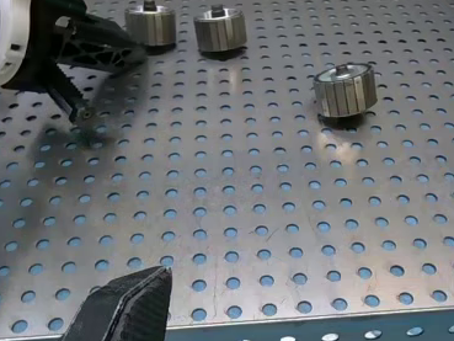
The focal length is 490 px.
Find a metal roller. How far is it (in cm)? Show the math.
Position in the image: (345, 89)
Opposite edges: (315, 94), (374, 86)
Apparent span = sqrt((374 - 315)^2 + (94 - 86)^2) = 60 px
True span: about 3.4 cm
Depth = focal length * true span / apparent span = 490 * 3.4 / 60 = 27.8 cm
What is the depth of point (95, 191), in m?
0.25
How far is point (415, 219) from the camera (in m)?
0.23
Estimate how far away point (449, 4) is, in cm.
39.3
